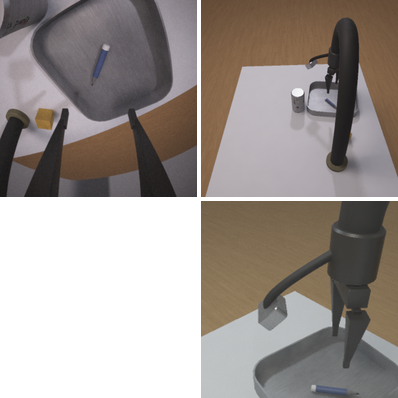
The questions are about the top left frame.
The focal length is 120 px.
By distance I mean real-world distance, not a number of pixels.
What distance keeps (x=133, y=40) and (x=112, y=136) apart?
1.648m

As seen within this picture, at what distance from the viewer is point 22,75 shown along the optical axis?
0.234 m

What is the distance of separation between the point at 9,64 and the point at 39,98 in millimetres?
123

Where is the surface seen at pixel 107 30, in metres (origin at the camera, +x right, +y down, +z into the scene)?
(0.019, -0.120, 0.186)

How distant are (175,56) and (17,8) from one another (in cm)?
30.1

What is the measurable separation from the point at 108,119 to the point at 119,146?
6.140 ft

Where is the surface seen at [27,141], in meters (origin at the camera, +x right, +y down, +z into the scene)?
(-0.334, 0.209, 0.464)

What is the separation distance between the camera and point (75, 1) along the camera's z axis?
0.397 ft

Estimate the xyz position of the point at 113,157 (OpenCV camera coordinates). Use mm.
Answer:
(354, 1315, 2385)

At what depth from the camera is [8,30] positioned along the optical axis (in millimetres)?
81

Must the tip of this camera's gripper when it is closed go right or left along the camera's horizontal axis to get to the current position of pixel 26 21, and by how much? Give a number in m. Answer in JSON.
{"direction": "left", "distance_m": 0.088}

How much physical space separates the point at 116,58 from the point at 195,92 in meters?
1.579

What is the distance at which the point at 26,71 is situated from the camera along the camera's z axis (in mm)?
229

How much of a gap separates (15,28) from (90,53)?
0.477 feet

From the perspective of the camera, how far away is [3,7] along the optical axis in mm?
55

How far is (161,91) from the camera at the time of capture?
26.7cm

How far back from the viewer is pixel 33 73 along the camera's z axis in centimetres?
23.4

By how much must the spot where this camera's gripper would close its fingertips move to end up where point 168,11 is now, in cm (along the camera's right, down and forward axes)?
(14.1, -18.2, 1.8)

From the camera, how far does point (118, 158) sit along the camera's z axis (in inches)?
95.94

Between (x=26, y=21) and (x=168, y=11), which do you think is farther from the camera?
(x=168, y=11)

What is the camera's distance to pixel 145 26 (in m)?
0.181
